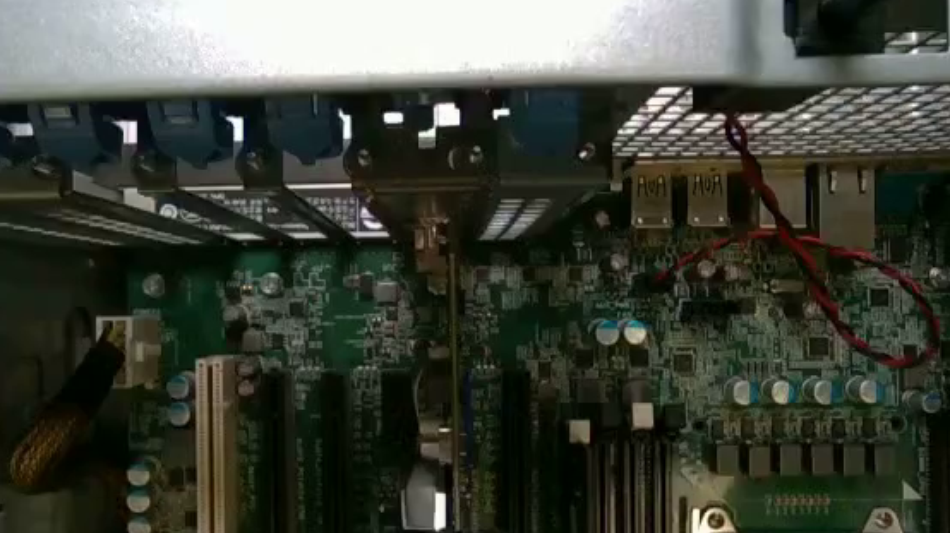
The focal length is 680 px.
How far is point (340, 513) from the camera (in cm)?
23.0
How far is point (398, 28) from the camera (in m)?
0.082
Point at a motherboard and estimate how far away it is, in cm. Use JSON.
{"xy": [679, 446], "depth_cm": 23.0}
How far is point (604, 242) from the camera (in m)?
0.232
